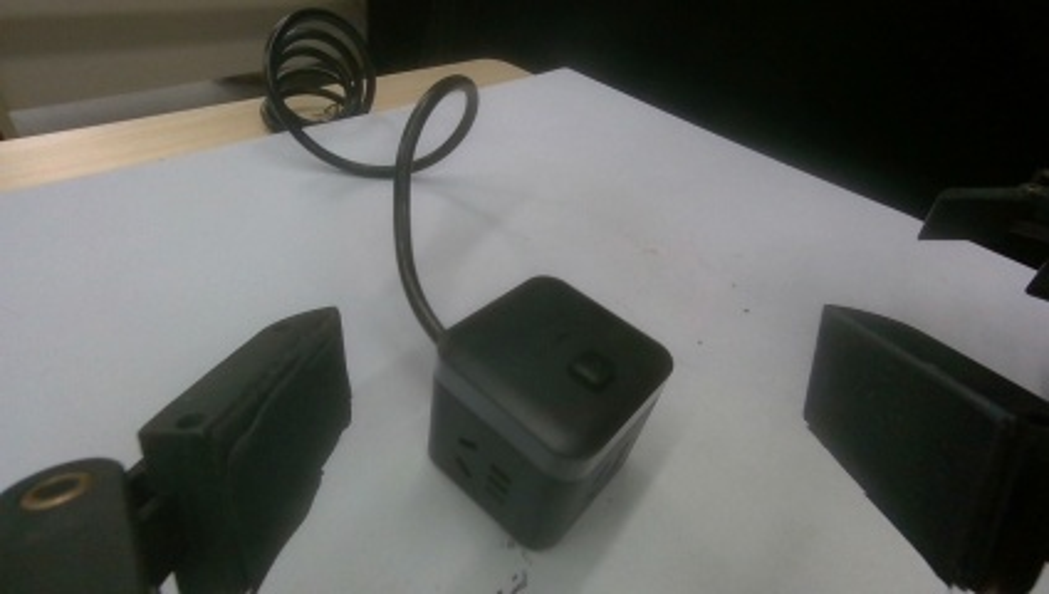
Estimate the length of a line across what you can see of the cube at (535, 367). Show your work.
Actual size: about 7.8 cm
Endpoints: (457, 485), (584, 296)
Apparent size = sqrt((584 - 457)^2 + (485 - 296)^2) = 228 px
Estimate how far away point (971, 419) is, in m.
0.065
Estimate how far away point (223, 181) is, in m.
0.301
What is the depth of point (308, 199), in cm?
30.3
